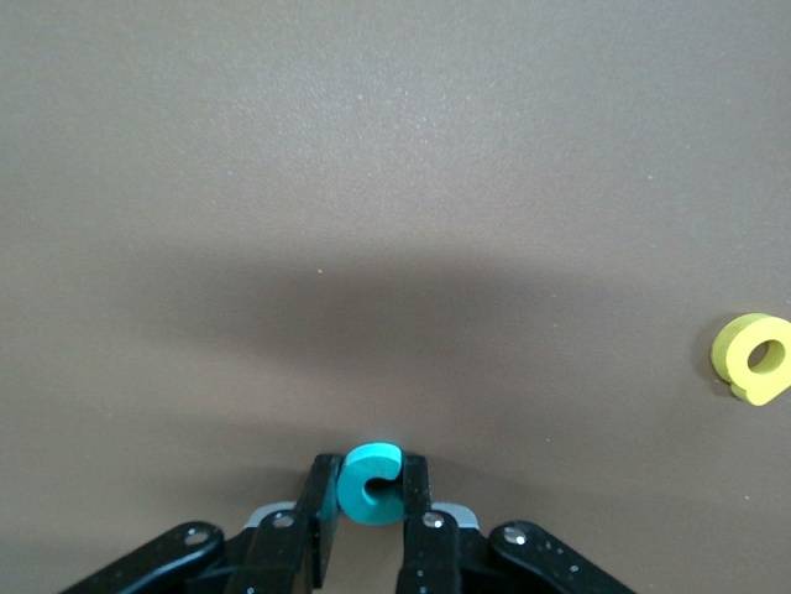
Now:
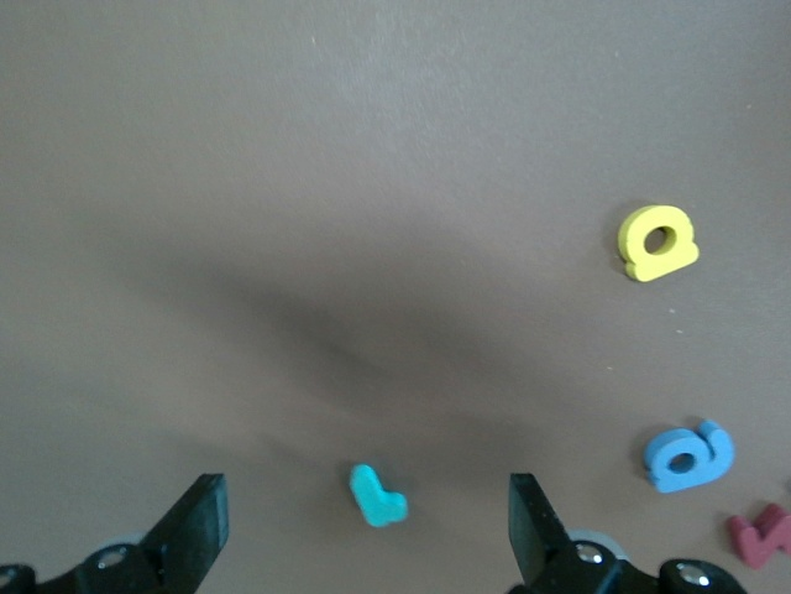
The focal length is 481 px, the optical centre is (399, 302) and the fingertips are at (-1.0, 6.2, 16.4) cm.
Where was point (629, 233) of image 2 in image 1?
[730, 347]
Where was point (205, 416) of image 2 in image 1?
out of view
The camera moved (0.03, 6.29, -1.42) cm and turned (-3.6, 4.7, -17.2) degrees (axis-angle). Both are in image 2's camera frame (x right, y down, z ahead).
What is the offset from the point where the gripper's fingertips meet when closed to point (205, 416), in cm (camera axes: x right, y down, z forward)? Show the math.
In image 1: out of view, so can't triangulate
Estimated depth ≈ 19.0 cm
Right of the camera = (x - centre x) · depth / focal length = (205 - 399) · 19.0 / 481 = -7.7 cm
Down from the camera = (y - centre y) · depth / focal length = (416 - 302) · 19.0 / 481 = 4.5 cm
From the fingertips = (right, down, depth) - fingertips = (-7.7, 4.5, 19.0) - (-1.0, 6.2, 16.4) = (-6.7, -1.7, 2.6) cm
Would closing now pinch that exact spot? no
